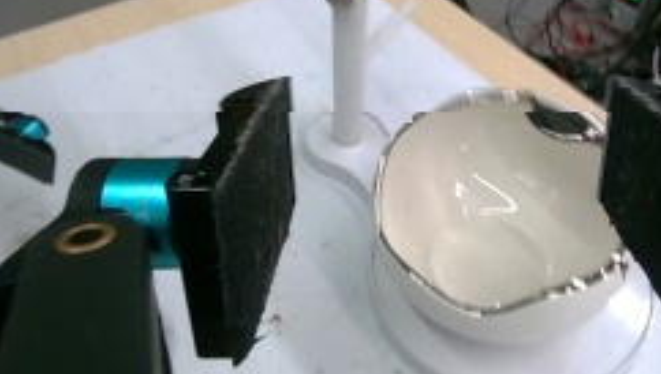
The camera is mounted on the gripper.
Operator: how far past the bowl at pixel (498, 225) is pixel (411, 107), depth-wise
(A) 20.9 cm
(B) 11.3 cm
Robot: B
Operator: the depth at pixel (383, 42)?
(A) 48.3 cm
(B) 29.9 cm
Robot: A
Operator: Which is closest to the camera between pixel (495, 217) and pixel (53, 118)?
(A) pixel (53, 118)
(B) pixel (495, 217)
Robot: B
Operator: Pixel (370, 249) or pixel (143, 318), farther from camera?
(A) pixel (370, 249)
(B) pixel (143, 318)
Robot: A
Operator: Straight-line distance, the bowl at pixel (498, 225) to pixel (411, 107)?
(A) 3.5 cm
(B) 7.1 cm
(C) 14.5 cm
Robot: C
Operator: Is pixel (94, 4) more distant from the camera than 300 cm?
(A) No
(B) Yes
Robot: A
